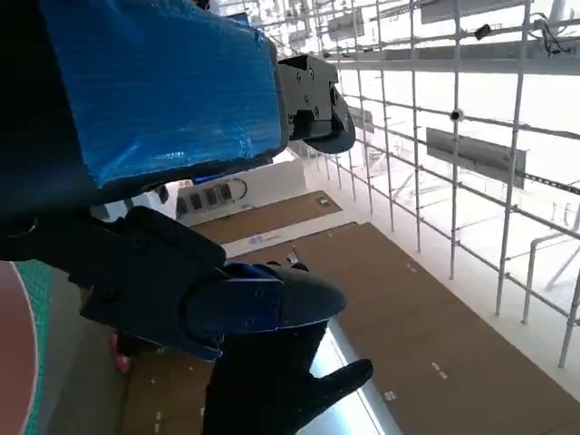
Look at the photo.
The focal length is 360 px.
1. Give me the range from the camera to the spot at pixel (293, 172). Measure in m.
4.68
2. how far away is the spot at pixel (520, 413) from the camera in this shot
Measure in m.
1.73
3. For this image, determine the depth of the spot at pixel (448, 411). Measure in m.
1.79
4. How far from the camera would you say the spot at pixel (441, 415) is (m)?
1.78
